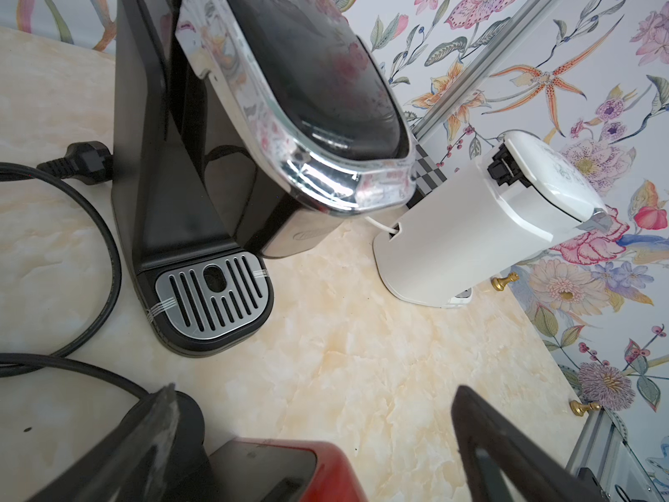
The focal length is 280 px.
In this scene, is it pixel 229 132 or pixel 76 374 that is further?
pixel 76 374

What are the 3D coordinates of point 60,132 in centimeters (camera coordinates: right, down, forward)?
(-28.4, -11.4, 26.9)

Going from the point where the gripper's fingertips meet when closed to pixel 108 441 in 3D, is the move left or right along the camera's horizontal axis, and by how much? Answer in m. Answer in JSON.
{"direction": "left", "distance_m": 0.049}

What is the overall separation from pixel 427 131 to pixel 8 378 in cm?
93.5

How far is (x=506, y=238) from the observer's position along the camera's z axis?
0.335 meters

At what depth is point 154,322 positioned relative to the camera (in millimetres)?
228

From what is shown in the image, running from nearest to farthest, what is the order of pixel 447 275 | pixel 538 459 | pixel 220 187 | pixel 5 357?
pixel 538 459
pixel 220 187
pixel 5 357
pixel 447 275

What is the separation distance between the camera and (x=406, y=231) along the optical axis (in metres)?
0.413

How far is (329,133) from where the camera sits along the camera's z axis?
10.3 cm

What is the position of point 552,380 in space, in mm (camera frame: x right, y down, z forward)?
(416, 233, 576)

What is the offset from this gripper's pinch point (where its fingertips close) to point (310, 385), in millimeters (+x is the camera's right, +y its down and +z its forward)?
(-20, 83, 199)

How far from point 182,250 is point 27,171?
122mm

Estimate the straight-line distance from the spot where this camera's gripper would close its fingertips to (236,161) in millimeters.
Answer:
99

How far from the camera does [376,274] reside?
0.438 meters

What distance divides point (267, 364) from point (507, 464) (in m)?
0.240

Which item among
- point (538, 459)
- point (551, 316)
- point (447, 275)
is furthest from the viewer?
point (551, 316)

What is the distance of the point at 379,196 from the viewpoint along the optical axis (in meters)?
0.117

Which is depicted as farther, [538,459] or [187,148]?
[187,148]

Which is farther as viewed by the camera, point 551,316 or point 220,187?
point 551,316

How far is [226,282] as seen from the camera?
27.1 cm

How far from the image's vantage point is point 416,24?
1.838 ft

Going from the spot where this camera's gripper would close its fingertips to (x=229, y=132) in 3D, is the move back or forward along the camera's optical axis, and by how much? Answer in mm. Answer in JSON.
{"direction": "forward", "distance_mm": 23}

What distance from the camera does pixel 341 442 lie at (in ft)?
0.943

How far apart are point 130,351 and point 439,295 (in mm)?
388

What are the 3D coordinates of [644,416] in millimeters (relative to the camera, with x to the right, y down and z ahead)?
(601, 302, 598)

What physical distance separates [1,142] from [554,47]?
93.6 centimetres

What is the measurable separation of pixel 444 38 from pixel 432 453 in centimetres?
72.4
